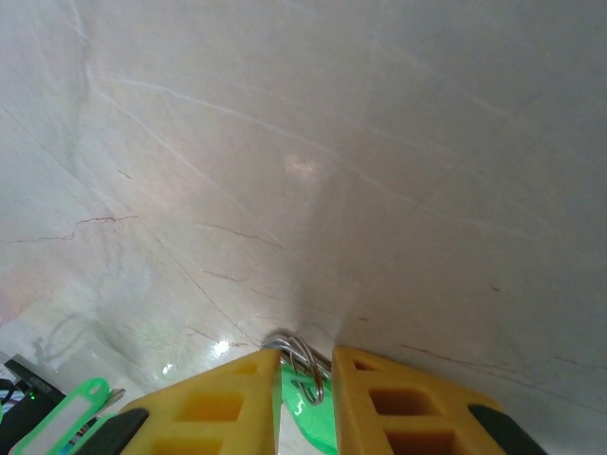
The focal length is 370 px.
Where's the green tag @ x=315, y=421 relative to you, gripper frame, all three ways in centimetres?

Head 0.3cm to the right, 2.9cm down and 0.7cm forward.

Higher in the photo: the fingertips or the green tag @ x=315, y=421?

In the photo, the fingertips appear higher than the green tag @ x=315, y=421.

